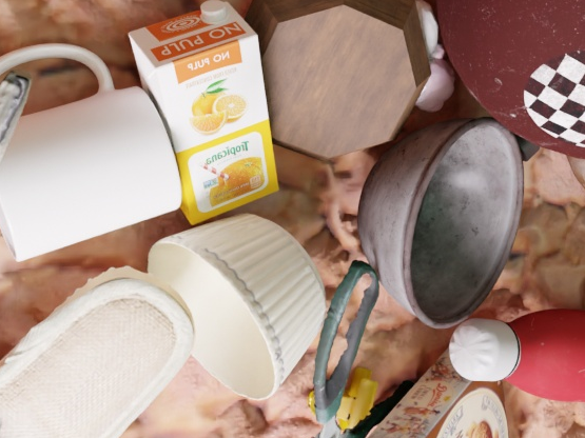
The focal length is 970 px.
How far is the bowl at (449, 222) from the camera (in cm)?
66.0
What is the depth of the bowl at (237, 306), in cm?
59.8
